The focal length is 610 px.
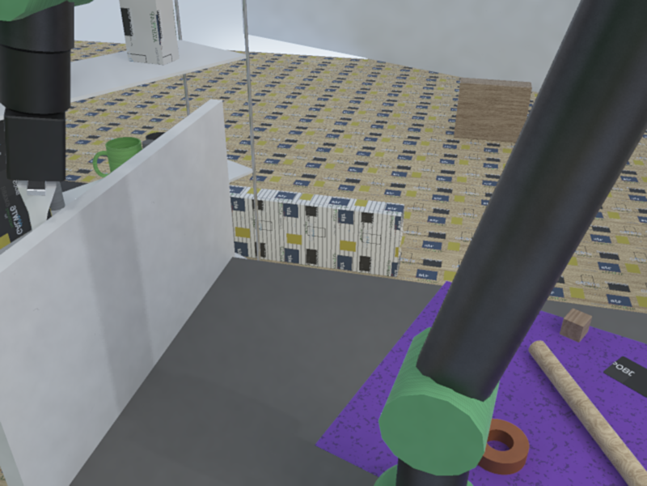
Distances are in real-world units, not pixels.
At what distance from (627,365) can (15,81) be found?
81.5cm

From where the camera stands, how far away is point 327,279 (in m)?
1.024

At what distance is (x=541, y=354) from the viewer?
0.826m

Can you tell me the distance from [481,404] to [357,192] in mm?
2389

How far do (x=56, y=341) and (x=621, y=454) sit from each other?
24.41 inches

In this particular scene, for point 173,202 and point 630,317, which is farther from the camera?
point 630,317

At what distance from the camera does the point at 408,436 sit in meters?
0.509

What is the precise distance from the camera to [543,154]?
377mm

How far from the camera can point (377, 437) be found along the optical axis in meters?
0.729

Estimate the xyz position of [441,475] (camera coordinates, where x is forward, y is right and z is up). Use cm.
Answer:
(51.6, 10.0, -19.6)

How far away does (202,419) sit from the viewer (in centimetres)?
75.4

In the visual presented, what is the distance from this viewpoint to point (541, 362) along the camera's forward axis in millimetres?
821

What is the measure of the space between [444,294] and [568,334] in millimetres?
195

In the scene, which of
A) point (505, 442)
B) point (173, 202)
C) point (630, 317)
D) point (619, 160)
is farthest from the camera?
point (630, 317)

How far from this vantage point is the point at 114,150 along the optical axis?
1.446 meters

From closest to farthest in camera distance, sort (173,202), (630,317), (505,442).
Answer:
(505,442)
(173,202)
(630,317)

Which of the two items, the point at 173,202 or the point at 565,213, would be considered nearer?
the point at 565,213

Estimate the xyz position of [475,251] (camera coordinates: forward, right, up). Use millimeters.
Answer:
(438, 109, -6)

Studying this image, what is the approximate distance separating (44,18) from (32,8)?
2.1 cm

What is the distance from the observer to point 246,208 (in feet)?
7.351

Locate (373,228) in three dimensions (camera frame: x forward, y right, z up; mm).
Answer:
(2153, 176, 53)

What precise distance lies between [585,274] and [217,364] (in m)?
1.805

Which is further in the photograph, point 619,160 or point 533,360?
point 533,360
